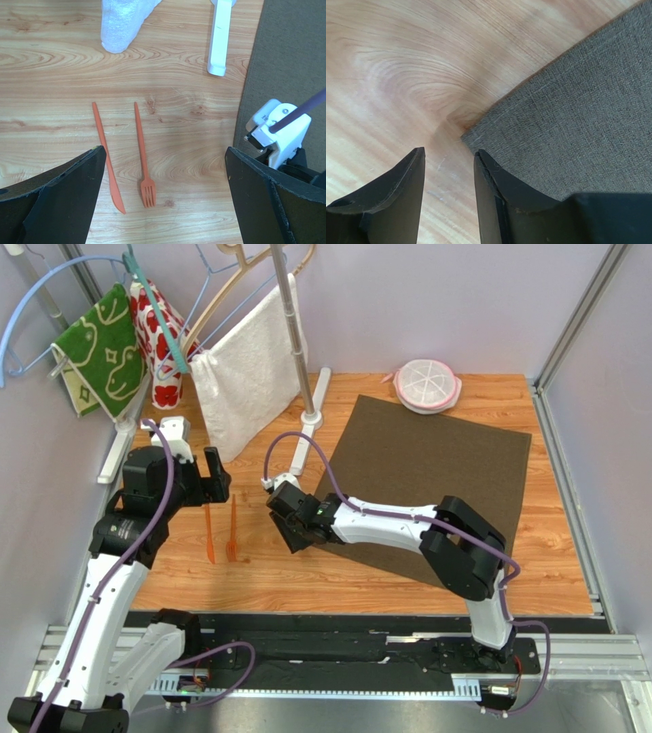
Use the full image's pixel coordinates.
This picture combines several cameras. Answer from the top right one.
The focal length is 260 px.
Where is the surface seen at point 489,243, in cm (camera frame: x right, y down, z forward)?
(0.0, 4.4, 9.3)

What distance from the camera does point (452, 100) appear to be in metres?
0.160

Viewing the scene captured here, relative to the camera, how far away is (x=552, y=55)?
158 mm

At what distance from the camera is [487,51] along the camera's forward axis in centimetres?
15.4

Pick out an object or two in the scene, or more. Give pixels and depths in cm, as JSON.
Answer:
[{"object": "napkin", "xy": [616, 114], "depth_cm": 17.2}]

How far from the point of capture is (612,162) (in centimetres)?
18.1

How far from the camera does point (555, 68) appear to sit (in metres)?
0.160

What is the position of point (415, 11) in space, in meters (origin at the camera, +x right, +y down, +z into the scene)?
(-0.042, -0.064, 0.143)

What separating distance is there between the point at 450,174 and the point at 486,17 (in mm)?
103

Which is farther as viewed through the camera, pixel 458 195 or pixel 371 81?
pixel 458 195

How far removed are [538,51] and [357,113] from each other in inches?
4.68

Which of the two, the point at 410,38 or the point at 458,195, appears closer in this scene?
the point at 410,38

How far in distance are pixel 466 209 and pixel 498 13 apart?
131 mm

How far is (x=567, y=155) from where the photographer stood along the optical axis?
0.583 ft

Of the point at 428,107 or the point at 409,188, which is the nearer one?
the point at 409,188

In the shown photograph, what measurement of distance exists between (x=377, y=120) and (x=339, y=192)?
0.065 metres

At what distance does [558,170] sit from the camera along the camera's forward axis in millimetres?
180

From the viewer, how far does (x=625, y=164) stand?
182 mm
